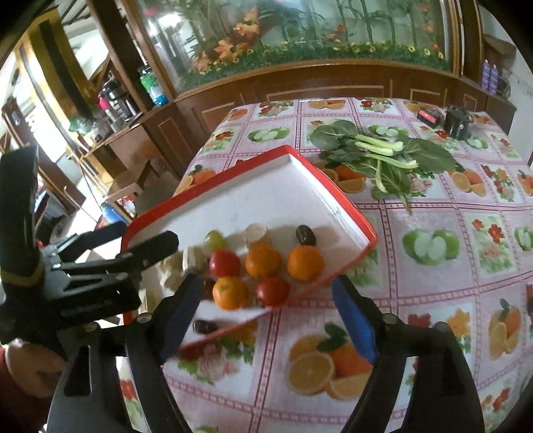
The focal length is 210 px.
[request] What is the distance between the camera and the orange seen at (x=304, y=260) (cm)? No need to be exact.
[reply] 18 cm
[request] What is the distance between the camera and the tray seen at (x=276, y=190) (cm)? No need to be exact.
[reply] 28 cm
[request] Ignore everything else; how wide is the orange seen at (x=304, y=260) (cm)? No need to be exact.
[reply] 4 cm
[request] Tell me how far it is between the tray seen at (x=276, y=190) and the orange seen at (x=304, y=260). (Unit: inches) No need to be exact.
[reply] 5 in
